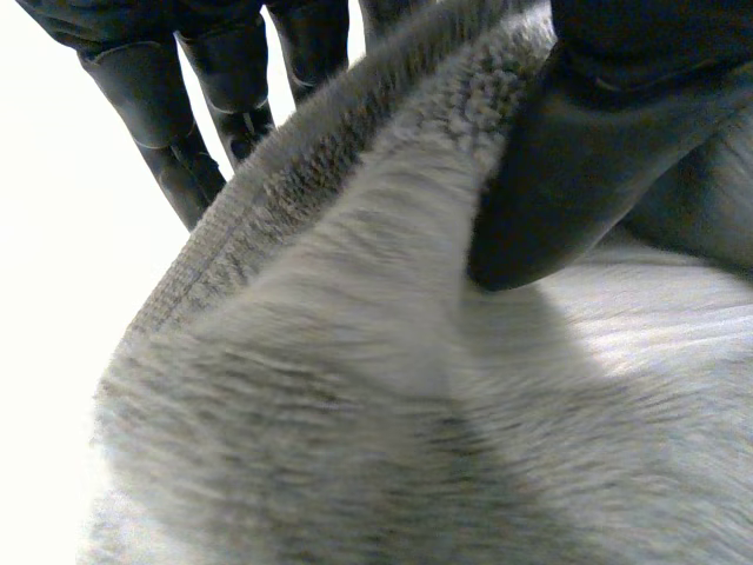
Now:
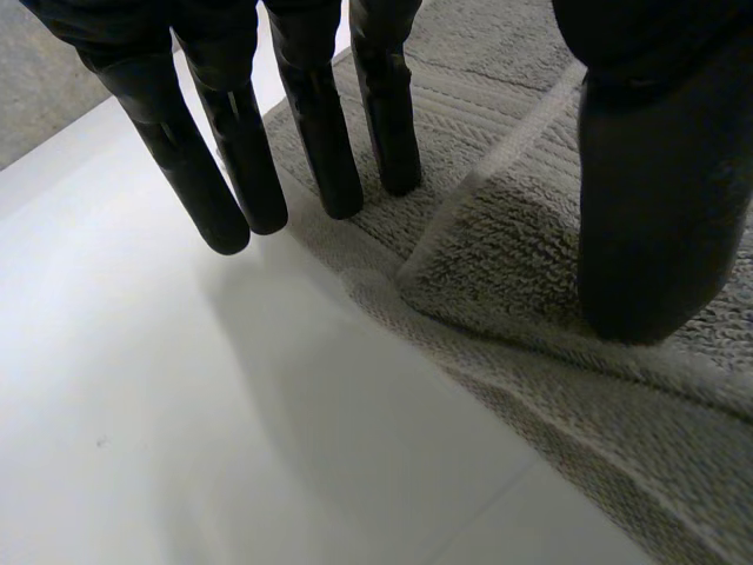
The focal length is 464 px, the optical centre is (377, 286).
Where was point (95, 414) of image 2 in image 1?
out of view
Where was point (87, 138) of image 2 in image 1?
out of view
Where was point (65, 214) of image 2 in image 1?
out of view
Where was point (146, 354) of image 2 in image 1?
out of view
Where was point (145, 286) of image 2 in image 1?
out of view
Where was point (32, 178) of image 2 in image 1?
out of view
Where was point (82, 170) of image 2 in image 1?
out of view
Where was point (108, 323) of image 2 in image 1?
out of view
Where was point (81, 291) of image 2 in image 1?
out of view
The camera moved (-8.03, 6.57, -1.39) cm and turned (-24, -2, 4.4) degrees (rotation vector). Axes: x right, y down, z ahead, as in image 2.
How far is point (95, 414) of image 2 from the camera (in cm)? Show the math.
Same point in image 1: out of view, so can't triangulate
Depth: about 16.8 cm
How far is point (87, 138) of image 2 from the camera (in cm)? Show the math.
Same point in image 1: out of view, so can't triangulate
Depth: about 39.8 cm
